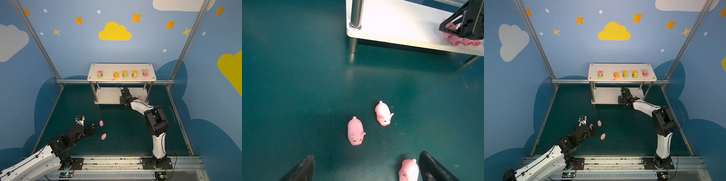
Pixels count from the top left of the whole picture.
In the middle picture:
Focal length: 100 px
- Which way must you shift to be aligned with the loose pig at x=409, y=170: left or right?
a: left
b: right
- b: right
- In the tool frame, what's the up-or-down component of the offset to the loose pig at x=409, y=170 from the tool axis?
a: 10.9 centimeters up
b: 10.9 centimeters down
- b: 10.9 centimeters down
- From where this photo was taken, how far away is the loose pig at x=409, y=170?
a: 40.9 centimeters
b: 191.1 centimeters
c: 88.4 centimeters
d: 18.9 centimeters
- d: 18.9 centimeters
